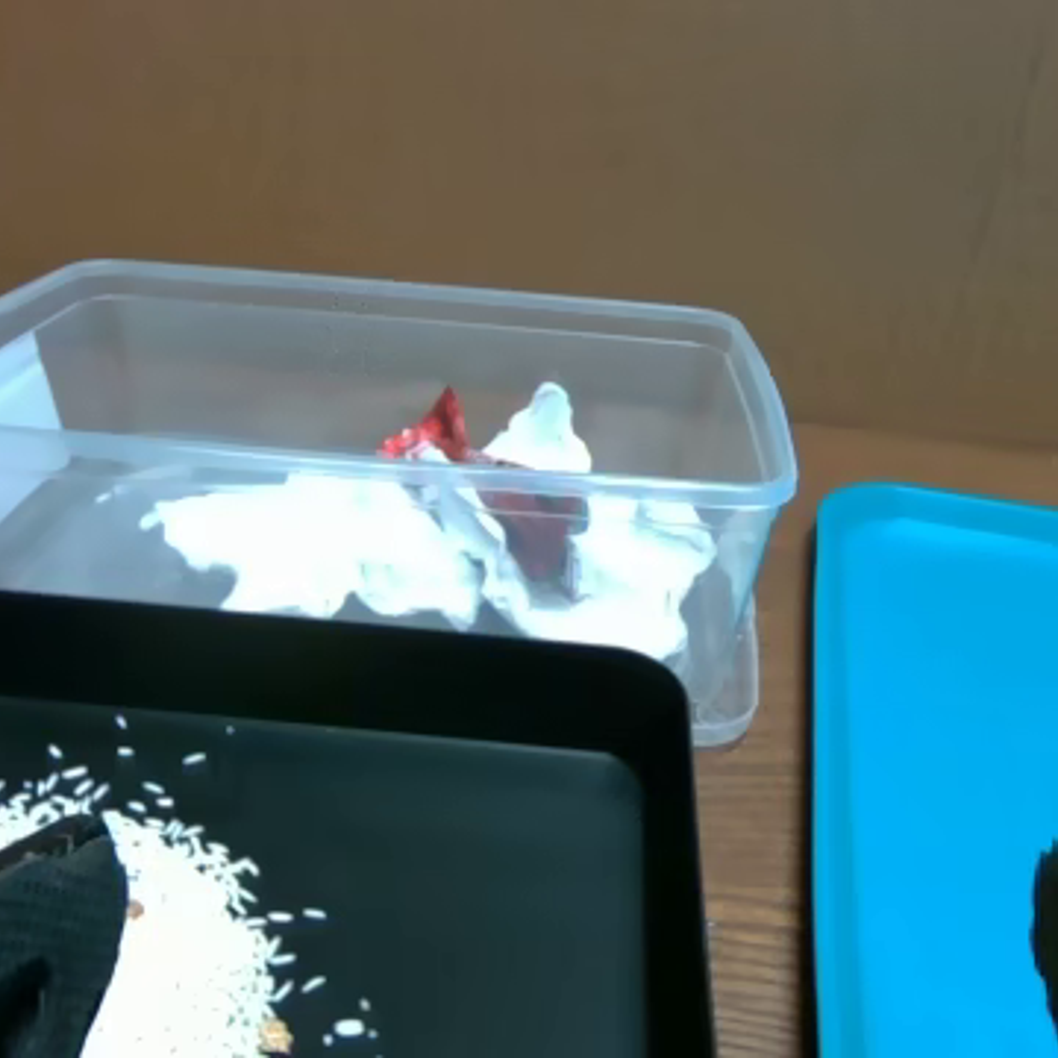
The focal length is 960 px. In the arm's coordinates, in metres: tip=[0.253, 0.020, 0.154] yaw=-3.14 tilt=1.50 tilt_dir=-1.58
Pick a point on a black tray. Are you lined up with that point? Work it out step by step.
Black tray: at (442, 777)
Going straight down, the gripper lands: below the picture
Offset right in the picture ~ -0.033 m
Offset up in the picture ~ 0.173 m
Picture right, in the arm's axes = (cos(yaw), sin(yaw)) = (cos(-3.14), sin(-3.14)) = (-1.000, -0.002)
Picture up, in the arm's axes = (-sin(yaw), cos(yaw)) = (0.002, -1.000)
Move = offset right * picture right + offset up * picture up = -0.033 * (-1.000, -0.002) + 0.173 * (0.002, -1.000) = (0.033, -0.173) m
Goal = tip + move = (0.253, 0.020) + (0.033, -0.173) = (0.286, -0.153) m
Length of the move = sqrt(0.033**2 + (-0.173)**2) = 0.176 m
Lined up (within 0.02 m)? 0.176 >= 0.02, so no
